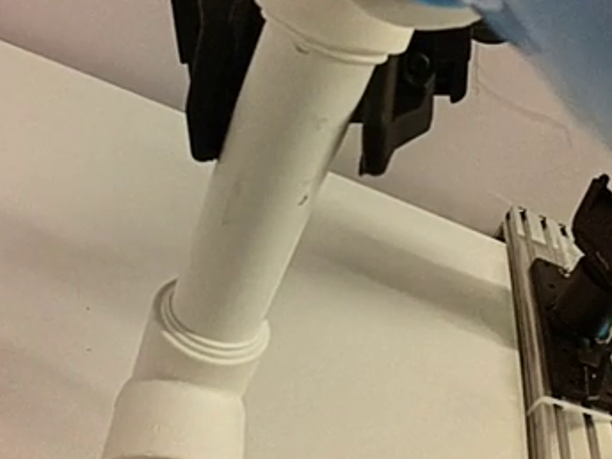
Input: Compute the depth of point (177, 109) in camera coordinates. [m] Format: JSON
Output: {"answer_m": 0.699}
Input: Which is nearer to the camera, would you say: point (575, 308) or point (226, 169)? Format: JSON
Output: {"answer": "point (226, 169)"}
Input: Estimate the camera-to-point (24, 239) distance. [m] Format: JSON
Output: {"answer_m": 0.418}
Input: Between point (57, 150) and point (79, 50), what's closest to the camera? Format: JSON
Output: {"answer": "point (57, 150)"}
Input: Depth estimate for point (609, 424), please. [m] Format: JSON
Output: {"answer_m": 0.436}
